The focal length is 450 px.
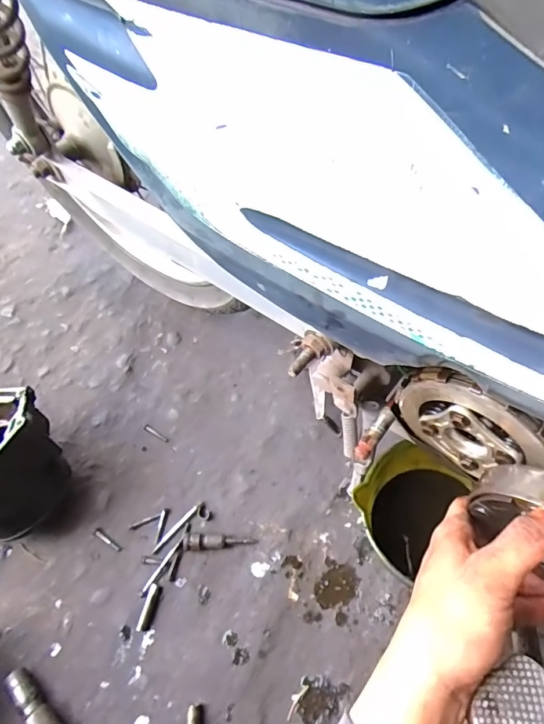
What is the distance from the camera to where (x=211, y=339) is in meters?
0.74

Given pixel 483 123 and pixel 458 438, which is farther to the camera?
pixel 458 438

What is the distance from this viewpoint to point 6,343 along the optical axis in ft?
2.50

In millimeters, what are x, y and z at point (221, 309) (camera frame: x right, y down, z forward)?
(-70, -74, 625)

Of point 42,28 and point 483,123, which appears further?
point 42,28

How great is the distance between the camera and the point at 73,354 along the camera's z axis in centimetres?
75.1

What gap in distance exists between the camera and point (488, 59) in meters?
0.16

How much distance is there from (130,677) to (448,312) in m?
0.54

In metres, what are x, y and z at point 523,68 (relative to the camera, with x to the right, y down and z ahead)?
(0.089, -0.104, 0.158)

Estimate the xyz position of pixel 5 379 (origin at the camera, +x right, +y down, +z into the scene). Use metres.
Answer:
(-0.428, 0.027, 0.718)

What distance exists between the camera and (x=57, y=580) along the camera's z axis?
22.39 inches

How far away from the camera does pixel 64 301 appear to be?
0.81 m

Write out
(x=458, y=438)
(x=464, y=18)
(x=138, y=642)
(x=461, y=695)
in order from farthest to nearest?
(x=138, y=642), (x=458, y=438), (x=461, y=695), (x=464, y=18)

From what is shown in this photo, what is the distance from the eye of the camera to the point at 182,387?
70.3cm

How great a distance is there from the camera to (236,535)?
57.7 cm

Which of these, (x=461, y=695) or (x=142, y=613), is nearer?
(x=461, y=695)

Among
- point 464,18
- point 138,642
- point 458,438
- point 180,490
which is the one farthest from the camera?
point 180,490

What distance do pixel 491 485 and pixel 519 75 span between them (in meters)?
0.23

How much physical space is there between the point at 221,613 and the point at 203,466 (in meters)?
0.18

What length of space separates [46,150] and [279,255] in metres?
0.38

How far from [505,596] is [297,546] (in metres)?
0.36

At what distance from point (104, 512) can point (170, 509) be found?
93 millimetres

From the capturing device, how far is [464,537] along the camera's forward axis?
0.28 m
